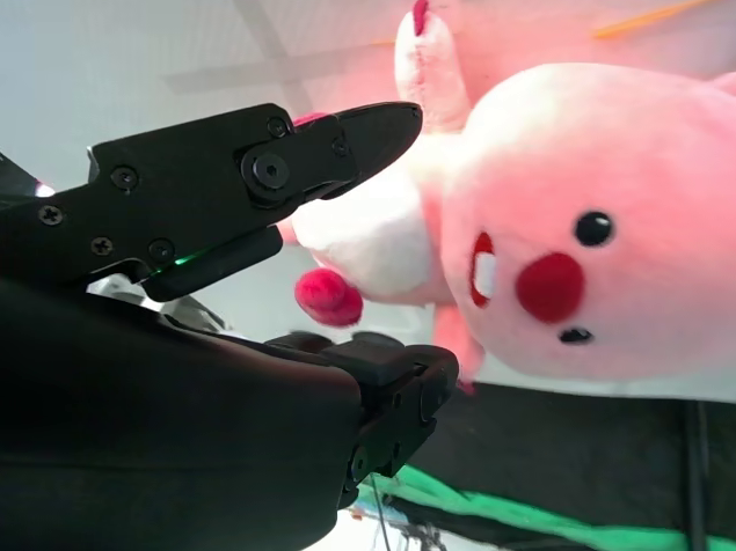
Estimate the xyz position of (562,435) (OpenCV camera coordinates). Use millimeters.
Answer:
(332, 274, 771)

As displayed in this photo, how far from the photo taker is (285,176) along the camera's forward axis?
0.082 m

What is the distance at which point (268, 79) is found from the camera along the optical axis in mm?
215

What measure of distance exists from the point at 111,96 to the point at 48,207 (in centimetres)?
23.3

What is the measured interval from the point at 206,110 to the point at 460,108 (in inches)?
5.41

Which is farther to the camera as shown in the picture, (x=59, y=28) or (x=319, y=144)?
(x=59, y=28)

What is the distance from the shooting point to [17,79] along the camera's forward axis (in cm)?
25.6

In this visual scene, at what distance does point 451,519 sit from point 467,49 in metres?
0.852

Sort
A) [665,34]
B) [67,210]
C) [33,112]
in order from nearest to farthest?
1. [67,210]
2. [665,34]
3. [33,112]

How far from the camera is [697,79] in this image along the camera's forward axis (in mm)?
166

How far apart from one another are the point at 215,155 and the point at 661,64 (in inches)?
6.72

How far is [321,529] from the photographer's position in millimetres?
83

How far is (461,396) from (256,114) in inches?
33.31

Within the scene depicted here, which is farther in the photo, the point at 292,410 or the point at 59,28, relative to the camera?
the point at 59,28

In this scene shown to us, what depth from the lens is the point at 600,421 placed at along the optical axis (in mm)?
763

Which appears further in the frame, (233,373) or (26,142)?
(26,142)

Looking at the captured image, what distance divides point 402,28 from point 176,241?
0.142 meters

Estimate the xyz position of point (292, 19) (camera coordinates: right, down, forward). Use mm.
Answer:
(-31, -104, 185)

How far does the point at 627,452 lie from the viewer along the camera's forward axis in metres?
0.728

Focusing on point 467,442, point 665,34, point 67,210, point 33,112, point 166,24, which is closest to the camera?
point 67,210

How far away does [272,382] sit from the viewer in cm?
7.3

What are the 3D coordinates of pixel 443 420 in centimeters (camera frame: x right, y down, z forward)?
(14.1, 27.1, 85.0)

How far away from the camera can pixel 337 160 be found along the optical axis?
0.091 meters
